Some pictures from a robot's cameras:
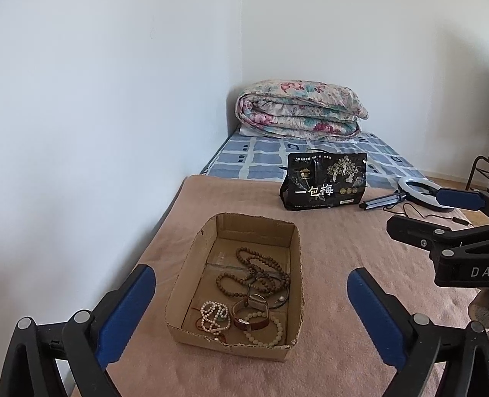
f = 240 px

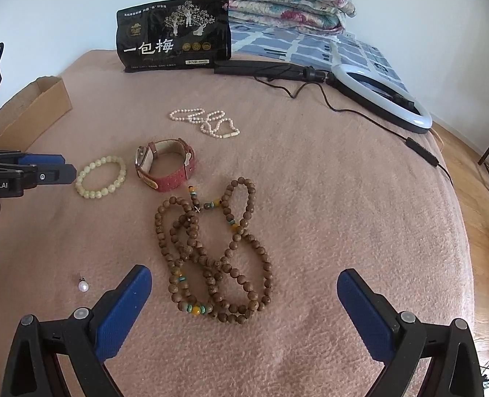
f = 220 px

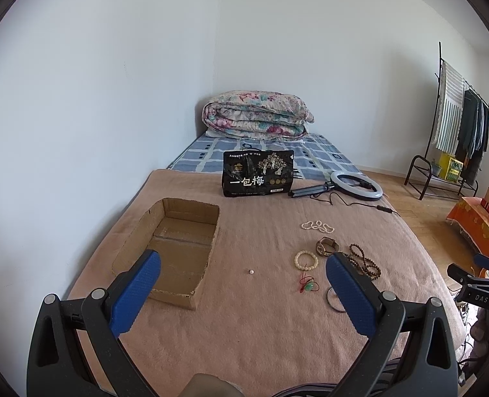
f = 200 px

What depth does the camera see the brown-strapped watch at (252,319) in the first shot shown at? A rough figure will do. 320mm
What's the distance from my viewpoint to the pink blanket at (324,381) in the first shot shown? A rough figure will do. 231mm
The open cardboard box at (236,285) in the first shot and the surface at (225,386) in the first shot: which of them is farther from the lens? The open cardboard box at (236,285) in the first shot
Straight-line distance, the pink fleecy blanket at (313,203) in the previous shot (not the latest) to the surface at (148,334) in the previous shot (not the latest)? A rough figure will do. 176mm
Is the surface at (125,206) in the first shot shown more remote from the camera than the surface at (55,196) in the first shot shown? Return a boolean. True
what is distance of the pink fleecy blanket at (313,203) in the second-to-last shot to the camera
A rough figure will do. 201mm
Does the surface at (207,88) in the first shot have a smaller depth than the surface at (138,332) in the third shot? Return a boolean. False
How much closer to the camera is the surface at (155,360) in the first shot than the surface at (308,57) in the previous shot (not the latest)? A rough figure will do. 279mm
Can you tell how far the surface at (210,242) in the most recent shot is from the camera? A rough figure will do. 458mm
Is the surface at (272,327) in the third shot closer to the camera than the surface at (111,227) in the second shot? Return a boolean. False
